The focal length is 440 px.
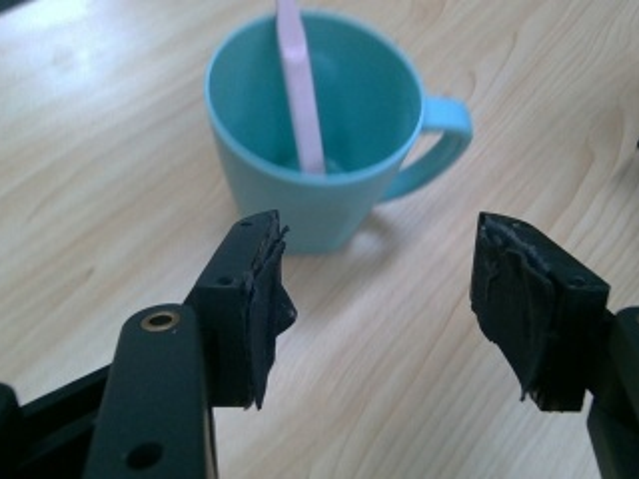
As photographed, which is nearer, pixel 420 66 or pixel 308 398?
pixel 308 398

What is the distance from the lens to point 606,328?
0.07 meters

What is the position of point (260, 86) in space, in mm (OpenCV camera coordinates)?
(-30, -78, 221)

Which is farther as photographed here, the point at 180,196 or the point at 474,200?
the point at 474,200

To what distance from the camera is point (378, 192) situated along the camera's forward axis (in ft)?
0.63

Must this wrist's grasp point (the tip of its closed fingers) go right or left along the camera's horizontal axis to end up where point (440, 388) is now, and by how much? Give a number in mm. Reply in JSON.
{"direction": "right", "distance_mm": 51}

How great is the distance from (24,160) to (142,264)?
9.8 centimetres

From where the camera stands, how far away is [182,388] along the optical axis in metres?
0.06

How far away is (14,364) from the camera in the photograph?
0.695ft

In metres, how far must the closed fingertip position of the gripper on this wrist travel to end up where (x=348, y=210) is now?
0.09

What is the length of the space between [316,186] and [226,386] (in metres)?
0.10

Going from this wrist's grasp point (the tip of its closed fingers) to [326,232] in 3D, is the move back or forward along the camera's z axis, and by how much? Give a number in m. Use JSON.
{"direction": "forward", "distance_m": 0.107}

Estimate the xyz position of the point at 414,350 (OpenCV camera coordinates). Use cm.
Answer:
(5.2, 6.1, 23.7)

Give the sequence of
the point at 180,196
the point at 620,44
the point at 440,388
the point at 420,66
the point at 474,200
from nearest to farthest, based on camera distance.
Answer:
the point at 440,388 → the point at 180,196 → the point at 474,200 → the point at 420,66 → the point at 620,44

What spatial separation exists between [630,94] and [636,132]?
0.132ft

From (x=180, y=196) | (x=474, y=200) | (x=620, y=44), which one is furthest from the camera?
(x=620, y=44)

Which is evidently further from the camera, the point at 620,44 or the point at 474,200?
the point at 620,44

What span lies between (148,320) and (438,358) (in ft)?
0.64

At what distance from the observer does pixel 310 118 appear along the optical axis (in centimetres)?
18.9

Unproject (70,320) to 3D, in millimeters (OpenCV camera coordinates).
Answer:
(-126, 41, 223)

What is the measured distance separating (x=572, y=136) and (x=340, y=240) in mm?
210

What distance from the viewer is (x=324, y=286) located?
246mm

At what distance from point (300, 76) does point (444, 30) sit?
0.22 meters

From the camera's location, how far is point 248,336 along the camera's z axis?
7.8cm

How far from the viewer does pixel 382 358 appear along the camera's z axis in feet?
0.77

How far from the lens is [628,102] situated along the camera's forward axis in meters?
0.34

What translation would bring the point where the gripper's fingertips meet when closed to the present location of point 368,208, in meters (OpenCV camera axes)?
(0.010, -0.017, 0.101)
